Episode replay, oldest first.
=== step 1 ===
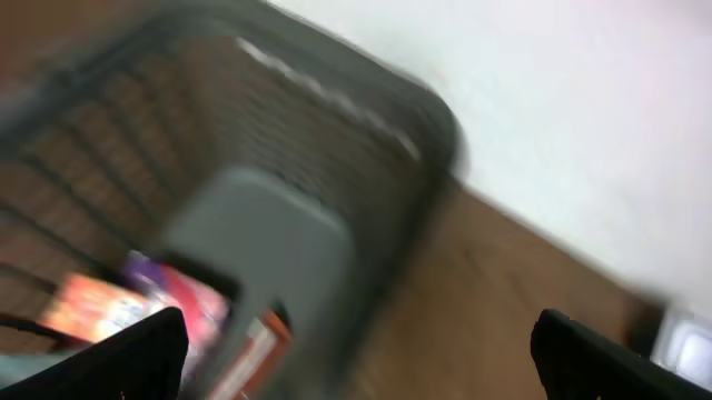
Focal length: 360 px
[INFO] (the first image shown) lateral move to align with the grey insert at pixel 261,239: 13.0 centimetres left
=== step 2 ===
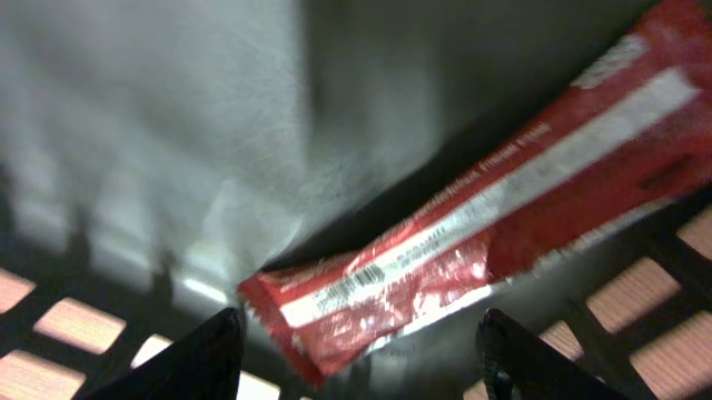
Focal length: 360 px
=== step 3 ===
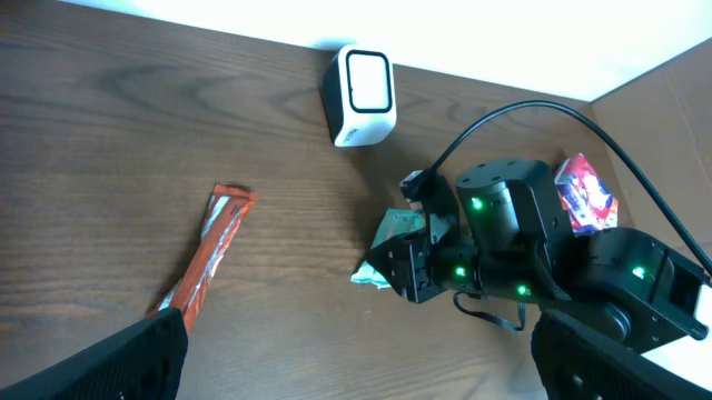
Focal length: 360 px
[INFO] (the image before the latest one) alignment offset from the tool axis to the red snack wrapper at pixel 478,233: 3.7 centimetres right and 1.6 centimetres up
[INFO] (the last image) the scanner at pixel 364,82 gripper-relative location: 0.7 centimetres right, 0.0 centimetres up and 44.0 centimetres forward
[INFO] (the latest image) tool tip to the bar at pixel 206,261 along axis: 22.9 centimetres
